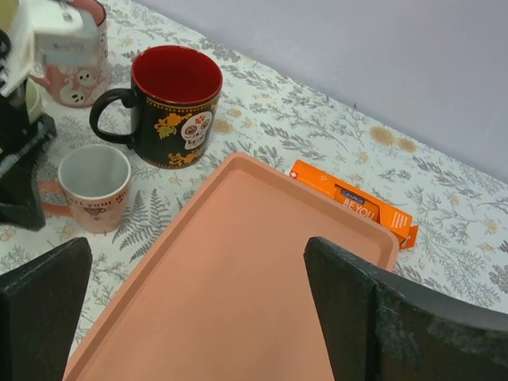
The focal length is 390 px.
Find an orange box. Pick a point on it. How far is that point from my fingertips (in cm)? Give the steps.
Where the fingertips would meet: at (197, 245), depth ≈ 14.9 cm
Orange box: at (335, 189), depth ≈ 47.8 cm
Forward = object depth - fingertip depth = 47.8 - 14.9 = 32.9 cm
Right of the fingertips ≈ 17.1 cm
Down from the fingertips ≈ -3.0 cm
Distance = sqrt(forward^2 + right^2 + down^2) = sqrt(32.9^2 + 17.1^2 + (-3.0)^2) = 37.2 cm
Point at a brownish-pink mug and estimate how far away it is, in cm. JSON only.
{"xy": [76, 85], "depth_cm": 49.8}
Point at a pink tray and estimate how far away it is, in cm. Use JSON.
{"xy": [205, 338], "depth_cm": 36.9}
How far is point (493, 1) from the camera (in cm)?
44.9
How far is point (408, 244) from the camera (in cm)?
45.9
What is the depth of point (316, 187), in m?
0.473
